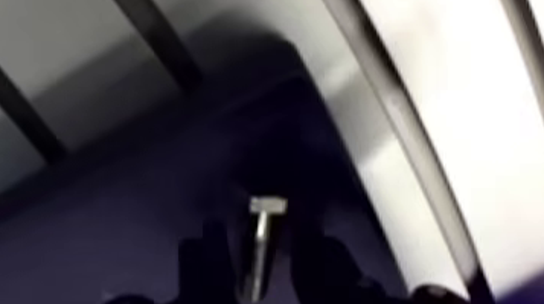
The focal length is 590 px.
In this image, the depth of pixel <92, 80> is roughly 16.8 centimetres.
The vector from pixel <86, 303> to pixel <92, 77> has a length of 8.2 centimetres.
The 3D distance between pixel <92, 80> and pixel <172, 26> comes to 2.9 centimetres.
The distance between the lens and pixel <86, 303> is 19.5 centimetres.
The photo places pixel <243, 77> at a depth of 15.5 centimetres.
